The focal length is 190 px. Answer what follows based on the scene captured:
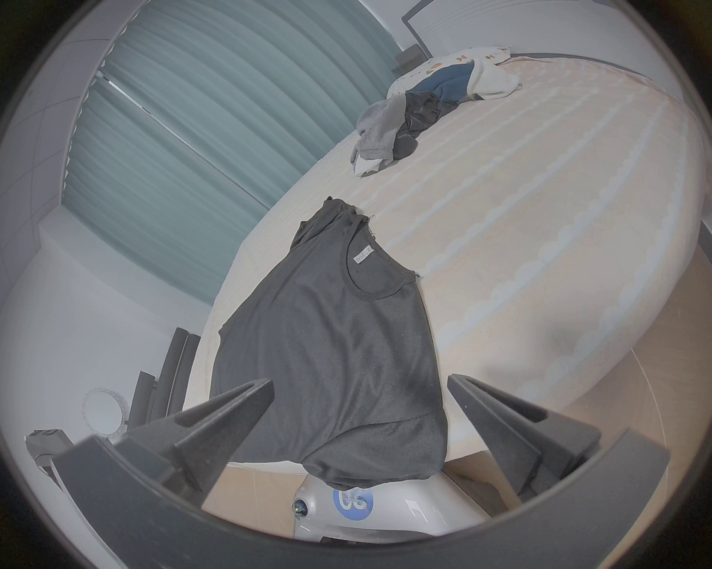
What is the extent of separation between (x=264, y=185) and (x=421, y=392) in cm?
176.4

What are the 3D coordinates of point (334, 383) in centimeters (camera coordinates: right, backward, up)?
(-2.4, -20.1, -11.1)

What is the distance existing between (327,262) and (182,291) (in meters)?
2.738

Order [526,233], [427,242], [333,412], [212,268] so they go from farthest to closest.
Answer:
[212,268] > [427,242] > [333,412] > [526,233]

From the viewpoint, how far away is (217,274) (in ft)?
6.320

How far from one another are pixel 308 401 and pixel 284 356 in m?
0.098

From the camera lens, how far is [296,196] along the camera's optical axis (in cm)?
88.9

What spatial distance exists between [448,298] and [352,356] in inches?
4.64

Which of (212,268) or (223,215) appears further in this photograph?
(212,268)

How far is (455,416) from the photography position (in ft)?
0.398

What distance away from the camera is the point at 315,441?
173mm

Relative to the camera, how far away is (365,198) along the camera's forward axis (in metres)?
0.382

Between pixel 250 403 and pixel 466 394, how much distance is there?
0.313ft

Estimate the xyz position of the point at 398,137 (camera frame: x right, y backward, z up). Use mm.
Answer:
(94, -354, 324)

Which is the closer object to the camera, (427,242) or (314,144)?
(427,242)

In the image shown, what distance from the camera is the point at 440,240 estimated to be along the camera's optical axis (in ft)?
0.693

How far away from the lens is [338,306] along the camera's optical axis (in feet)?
0.864

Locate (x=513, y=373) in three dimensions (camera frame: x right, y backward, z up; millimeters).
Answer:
(116, -109, -66)

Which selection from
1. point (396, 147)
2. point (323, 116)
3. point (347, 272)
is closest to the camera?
point (347, 272)

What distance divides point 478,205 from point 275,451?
415mm

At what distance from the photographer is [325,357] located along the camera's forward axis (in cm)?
23.0

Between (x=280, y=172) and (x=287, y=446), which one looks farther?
(x=280, y=172)

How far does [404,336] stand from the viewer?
180mm
